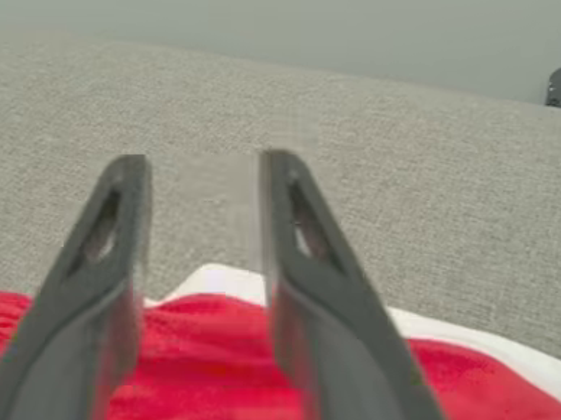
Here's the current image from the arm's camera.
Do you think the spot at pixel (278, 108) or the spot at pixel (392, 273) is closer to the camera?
the spot at pixel (392, 273)
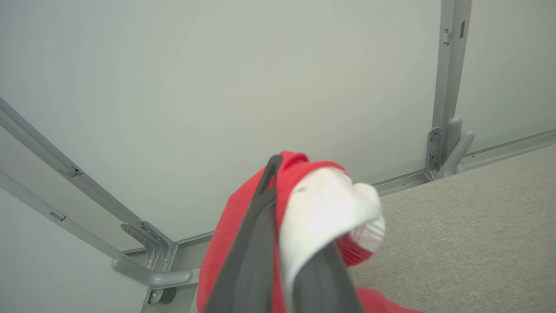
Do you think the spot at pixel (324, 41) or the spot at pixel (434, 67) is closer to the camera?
the spot at pixel (324, 41)
